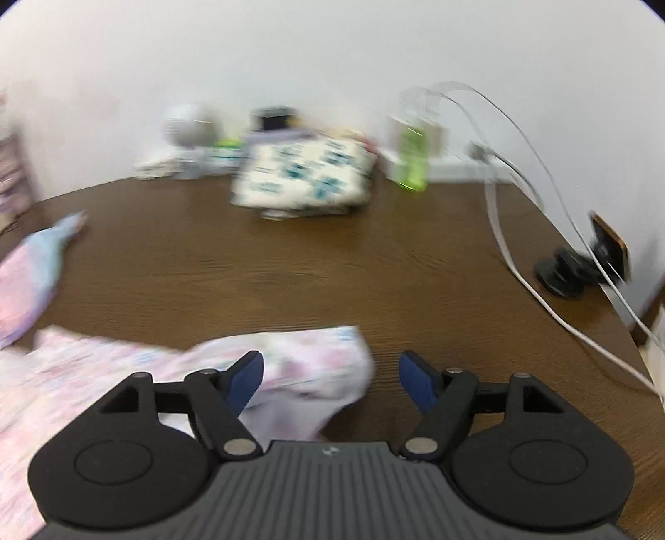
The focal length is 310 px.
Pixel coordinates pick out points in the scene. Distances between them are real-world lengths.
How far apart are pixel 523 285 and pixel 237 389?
25.6 centimetres

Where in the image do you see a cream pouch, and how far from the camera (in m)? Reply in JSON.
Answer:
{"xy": [303, 174], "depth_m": 0.323}

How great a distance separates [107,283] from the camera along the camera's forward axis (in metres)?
0.269

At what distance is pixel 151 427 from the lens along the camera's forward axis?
55mm

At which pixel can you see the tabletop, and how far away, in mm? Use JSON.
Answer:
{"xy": [333, 265], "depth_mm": 276}

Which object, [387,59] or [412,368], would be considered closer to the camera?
[412,368]

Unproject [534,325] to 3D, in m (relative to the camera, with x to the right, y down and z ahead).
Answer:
(0.163, 0.036, 0.212)

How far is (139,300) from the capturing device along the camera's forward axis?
0.249 meters

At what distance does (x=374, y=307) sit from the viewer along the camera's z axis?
236 mm

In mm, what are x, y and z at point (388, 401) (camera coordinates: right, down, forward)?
(33, 73, 177)

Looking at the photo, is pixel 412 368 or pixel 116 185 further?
pixel 116 185

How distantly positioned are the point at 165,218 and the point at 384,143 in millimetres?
370

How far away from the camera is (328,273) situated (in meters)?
0.268

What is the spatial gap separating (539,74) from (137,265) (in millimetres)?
676

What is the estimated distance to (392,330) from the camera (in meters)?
0.218

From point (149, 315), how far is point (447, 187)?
393mm

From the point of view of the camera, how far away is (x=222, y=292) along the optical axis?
0.255 meters

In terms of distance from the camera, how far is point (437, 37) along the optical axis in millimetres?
363

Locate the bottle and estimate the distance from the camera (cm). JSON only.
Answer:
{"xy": [414, 162], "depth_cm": 38.6}

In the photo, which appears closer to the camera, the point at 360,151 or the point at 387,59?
the point at 360,151
